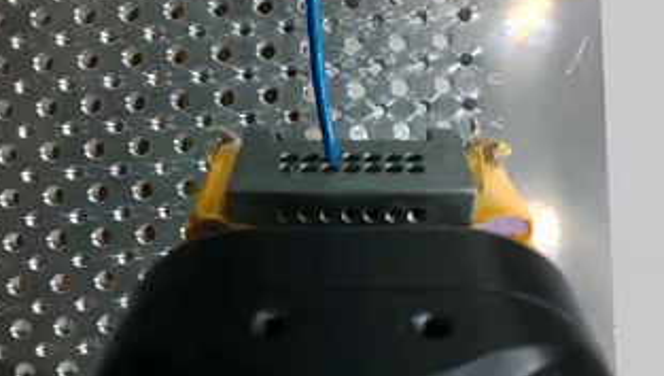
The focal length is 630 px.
Query: At what distance from the camera does the connector at (351, 190) appear?
Result: Roughly 4.1in
Query: At what distance from the camera does the surface at (616, 35) appear?
Result: Roughly 11.7in
Query: At what distance from the camera does the surface at (624, 41) appear?
Result: Roughly 11.7in
